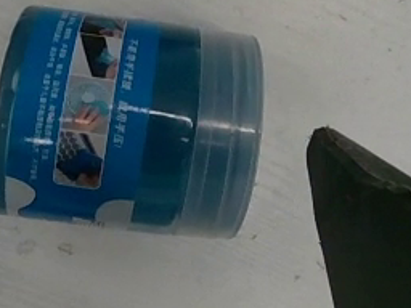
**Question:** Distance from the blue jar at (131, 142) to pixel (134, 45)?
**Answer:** 1.0 in.

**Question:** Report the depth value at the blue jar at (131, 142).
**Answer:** 6.4 in.

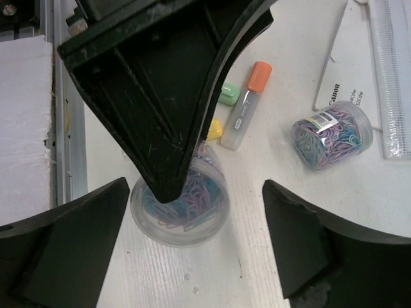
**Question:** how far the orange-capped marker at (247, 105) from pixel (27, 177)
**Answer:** 10.7 in.

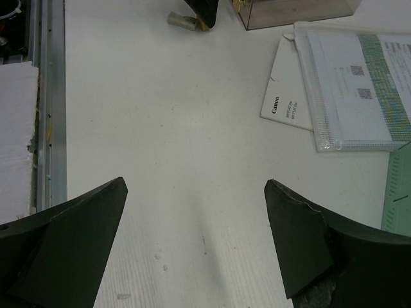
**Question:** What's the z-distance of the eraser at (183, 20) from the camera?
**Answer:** 17.6 in.

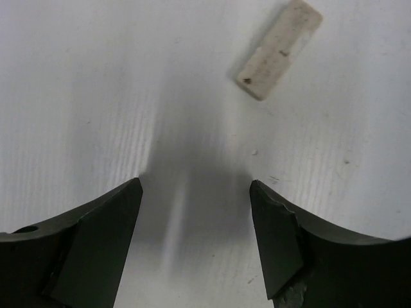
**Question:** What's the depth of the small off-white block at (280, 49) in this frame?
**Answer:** 5.6 in.

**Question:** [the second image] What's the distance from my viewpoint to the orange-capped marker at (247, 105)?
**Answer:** 11.6 in.

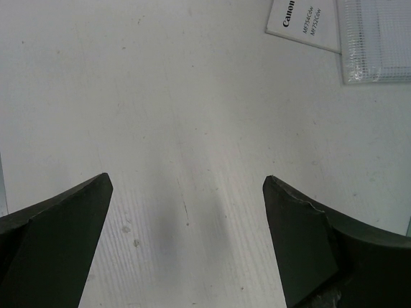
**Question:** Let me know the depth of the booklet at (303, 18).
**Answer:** 11.4 in.

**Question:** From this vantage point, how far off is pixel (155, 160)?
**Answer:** 10.3 in.

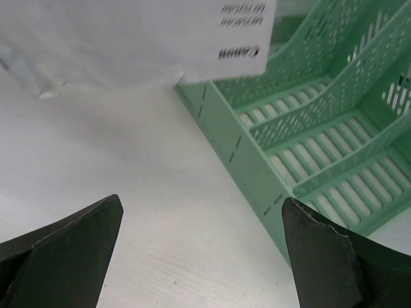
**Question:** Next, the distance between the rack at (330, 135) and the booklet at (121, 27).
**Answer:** 14.2 in.

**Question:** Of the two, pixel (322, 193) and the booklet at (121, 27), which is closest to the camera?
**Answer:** The booklet at (121, 27).

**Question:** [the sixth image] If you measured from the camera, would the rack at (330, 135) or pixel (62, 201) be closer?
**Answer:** Pixel (62, 201).

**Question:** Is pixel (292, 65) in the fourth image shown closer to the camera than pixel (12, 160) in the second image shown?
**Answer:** Yes.

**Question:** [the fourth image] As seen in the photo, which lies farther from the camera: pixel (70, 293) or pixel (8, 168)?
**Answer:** Pixel (8, 168).

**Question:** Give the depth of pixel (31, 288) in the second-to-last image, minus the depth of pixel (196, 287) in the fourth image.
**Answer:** -3.1 in.

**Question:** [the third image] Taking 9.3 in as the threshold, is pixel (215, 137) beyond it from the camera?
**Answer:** Yes.

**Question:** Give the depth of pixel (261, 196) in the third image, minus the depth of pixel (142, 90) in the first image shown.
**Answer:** 6.3 in.

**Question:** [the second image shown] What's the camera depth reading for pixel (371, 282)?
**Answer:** 2.3 in.

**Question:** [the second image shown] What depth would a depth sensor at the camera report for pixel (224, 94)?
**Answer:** 11.7 in.

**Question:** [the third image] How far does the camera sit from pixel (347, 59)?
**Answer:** 16.0 in.

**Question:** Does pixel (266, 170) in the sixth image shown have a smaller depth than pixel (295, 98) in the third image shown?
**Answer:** Yes.

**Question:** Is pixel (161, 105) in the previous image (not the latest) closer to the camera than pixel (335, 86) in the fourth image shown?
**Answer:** No.

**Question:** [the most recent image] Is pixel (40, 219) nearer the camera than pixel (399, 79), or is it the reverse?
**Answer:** Pixel (40, 219).

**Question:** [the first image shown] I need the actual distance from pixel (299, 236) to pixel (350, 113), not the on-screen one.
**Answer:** 2.0 in.

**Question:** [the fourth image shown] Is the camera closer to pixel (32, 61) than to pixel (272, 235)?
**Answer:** No.

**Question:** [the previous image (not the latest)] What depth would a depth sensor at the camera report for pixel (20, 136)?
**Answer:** 10.2 in.

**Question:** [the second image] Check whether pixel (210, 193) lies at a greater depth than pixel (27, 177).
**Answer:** No.

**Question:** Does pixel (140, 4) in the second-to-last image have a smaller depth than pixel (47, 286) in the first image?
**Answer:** No.

